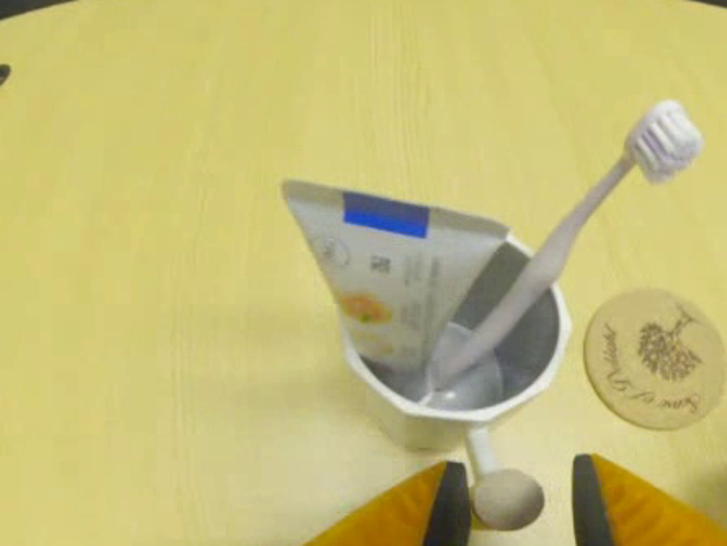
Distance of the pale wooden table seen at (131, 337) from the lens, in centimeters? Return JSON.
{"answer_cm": 26.8}
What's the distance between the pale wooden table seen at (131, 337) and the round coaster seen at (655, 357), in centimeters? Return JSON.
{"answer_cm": 29.0}
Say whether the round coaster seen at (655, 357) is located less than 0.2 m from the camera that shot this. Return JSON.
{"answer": false}
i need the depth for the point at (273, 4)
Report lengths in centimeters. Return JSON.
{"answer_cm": 44.1}
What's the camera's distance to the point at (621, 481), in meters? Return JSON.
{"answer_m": 0.120}
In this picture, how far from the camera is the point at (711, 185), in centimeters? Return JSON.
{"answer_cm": 32.1}
